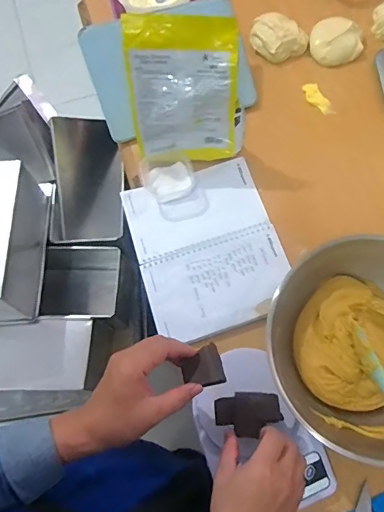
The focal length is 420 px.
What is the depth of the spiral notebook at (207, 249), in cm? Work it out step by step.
Endpoints: (196, 171), (242, 325)
Real size ~ 24.5 cm
Size in pixels = sqrt((242 - 196)**2 + (325 - 171)**2) = 161 px
Depth = focal length * real size / size in pixels = 420 * 24.5 / 161 = 63.9 cm
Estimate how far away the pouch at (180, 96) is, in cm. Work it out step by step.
Endpoints: (192, 14), (192, 161)
Real size ~ 21.7 cm
Size in pixels = 161 - 14 = 147 px
Depth = focal length * real size / size in pixels = 420 * 21.7 / 147 = 62.0 cm
